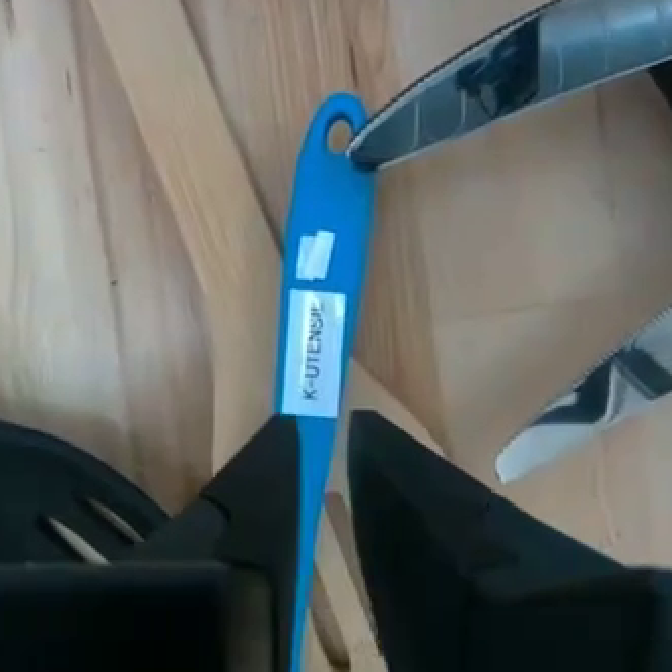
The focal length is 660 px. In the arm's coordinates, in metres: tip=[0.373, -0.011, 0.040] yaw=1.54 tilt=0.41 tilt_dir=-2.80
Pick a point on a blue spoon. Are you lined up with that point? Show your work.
Blue spoon: at (311, 354)
Spot straight below the gripper: (343, 415)
Offset right in the picture ≈ -0.005 m
Offset up in the picture ≈ 0.015 m
Picture right, in the arm's axes = (cos(yaw), sin(yaw)) = (cos(1.54), sin(1.54)) = (0.031, 1.000)
Picture up, in the arm's axes = (-sin(yaw), cos(yaw)) = (-1.000, 0.031)
Move = offset right · picture right + offset up · picture up = -0.005 · (0.031, 1.000) + 0.015 · (-1.000, 0.031) = (-0.015, -0.005) m
New position = tip + move = (0.373, -0.011) + (-0.015, -0.005) = (0.358, -0.016) m
Distance to move = √((-0.015)² + (-0.005)²) = 0.016 m
Lined up (within 0.02 m)? 0.016 < 0.02, so yes
